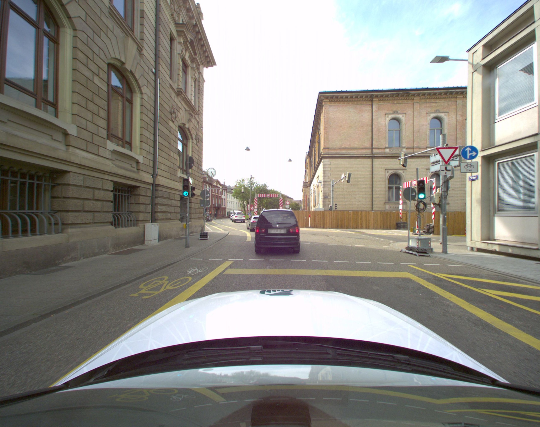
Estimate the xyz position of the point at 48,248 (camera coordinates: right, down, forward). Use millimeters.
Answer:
(-5855, 898, 5491)

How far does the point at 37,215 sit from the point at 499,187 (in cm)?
1594

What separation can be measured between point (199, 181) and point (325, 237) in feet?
36.3

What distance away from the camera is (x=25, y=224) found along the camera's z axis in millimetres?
6252

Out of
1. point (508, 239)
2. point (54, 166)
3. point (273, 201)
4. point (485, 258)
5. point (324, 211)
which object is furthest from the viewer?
point (273, 201)

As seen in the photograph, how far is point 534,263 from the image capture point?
6076 millimetres

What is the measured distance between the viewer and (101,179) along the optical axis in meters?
7.29

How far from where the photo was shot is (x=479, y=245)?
8244 mm

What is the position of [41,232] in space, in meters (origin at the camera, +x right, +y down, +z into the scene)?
(-6.08, 0.49, 5.51)

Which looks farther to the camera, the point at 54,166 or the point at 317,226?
the point at 317,226

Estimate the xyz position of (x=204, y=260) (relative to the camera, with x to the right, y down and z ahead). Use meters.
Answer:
(-2.15, 1.55, 6.76)

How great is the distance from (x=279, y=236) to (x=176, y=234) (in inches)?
324

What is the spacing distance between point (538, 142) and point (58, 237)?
14872 mm

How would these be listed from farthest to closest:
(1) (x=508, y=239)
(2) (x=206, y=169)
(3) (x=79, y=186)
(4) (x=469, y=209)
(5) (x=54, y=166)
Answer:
(2) (x=206, y=169) > (4) (x=469, y=209) > (1) (x=508, y=239) > (3) (x=79, y=186) > (5) (x=54, y=166)

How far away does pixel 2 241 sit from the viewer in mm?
4570

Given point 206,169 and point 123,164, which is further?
point 206,169

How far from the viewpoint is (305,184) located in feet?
191

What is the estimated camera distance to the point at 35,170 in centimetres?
577

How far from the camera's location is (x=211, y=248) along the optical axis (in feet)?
30.6

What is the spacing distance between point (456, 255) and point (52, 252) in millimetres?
13219

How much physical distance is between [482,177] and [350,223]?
575 inches

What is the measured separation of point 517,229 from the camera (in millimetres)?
7206

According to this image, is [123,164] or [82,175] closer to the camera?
[82,175]
